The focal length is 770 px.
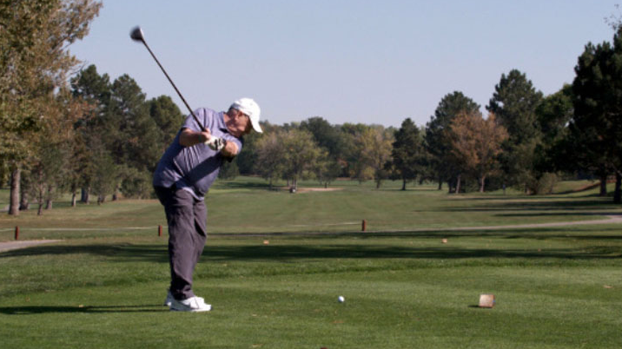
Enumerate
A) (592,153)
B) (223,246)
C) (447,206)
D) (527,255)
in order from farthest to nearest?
(447,206) > (592,153) > (223,246) > (527,255)

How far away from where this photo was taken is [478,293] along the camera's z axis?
1027cm

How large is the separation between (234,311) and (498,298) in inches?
132

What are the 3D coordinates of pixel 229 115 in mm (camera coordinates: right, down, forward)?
(-902, -661, 8538)

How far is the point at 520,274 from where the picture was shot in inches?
535

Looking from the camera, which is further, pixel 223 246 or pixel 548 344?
pixel 223 246

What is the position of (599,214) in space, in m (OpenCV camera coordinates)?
(20.55, 2.87, 54.69)

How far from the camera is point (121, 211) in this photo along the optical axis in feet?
249

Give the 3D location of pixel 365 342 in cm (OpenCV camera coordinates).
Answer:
(45, 139, 634)

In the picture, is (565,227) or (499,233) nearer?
(499,233)

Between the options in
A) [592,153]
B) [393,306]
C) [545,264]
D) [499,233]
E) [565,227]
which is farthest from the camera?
[592,153]

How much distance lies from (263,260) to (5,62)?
66.2 ft

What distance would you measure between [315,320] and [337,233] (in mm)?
29832

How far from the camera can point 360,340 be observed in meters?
6.41

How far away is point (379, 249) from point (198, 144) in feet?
53.9

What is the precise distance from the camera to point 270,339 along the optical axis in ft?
21.2

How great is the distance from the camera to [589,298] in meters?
9.67

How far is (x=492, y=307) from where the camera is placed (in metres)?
8.54

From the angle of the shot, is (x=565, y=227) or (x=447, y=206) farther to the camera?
(x=447, y=206)

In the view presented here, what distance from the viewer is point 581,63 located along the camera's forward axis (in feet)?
190

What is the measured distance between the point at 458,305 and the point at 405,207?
226ft

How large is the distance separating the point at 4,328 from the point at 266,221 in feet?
164

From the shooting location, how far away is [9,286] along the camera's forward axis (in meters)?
13.0
